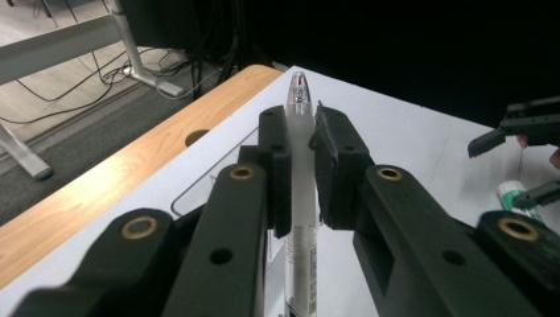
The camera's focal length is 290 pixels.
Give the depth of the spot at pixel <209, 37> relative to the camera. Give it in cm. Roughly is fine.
171 centimeters.
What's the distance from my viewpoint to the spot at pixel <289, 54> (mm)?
1425 millimeters.
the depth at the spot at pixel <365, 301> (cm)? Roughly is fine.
26 centimeters.
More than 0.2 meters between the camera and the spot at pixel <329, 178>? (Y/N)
N.
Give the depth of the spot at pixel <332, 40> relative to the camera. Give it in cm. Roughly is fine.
125 centimeters.
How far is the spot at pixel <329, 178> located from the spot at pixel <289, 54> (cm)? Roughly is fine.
144 centimeters.
